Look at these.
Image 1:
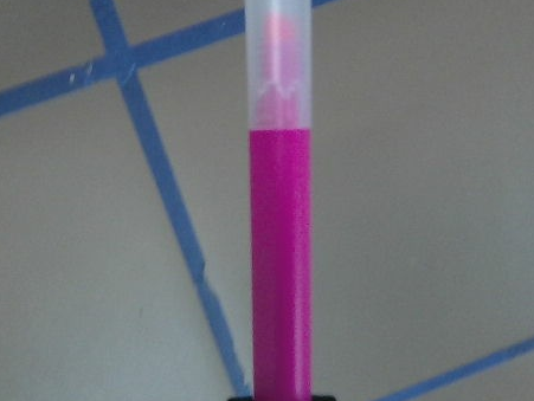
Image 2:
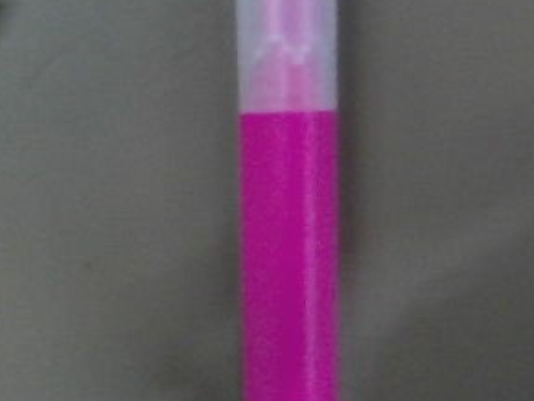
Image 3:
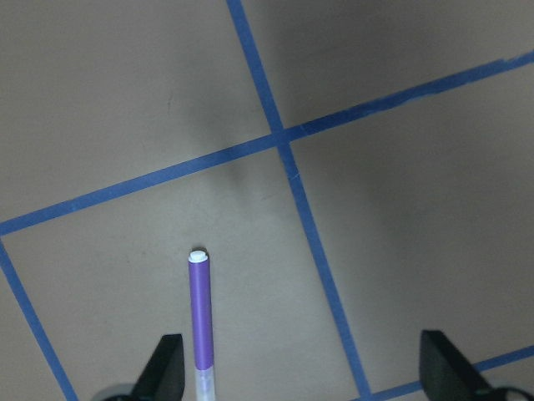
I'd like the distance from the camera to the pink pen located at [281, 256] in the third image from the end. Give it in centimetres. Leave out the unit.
12.9
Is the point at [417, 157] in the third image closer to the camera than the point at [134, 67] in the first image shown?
no
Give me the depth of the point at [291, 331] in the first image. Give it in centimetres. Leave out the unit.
13.2
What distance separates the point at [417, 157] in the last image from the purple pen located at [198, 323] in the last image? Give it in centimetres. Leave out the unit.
21.5
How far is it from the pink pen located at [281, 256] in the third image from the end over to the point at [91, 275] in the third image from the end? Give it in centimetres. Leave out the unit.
17.1
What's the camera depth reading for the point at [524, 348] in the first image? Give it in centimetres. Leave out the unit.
34.7
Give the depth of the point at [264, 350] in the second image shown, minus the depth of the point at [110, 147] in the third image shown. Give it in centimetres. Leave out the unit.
-16.1
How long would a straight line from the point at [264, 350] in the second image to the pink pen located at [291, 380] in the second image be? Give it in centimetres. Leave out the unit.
0.6
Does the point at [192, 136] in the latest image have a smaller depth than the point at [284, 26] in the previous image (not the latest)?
no
